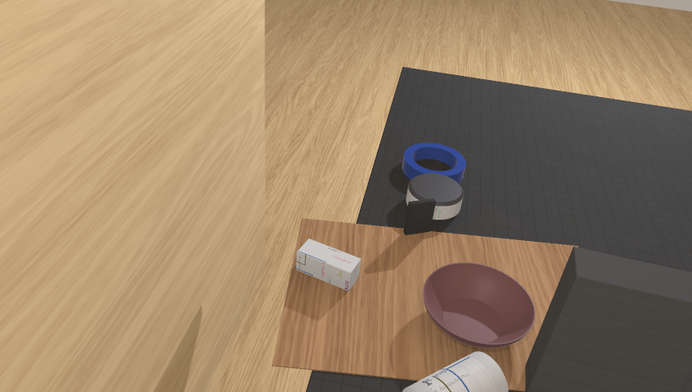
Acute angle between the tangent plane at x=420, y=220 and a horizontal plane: 90 deg
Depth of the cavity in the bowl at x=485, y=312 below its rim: 1.3in
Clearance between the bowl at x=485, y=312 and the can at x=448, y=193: 5.2in
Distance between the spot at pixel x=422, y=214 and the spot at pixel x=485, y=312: 6.7in
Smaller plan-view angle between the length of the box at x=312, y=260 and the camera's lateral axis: 26 deg
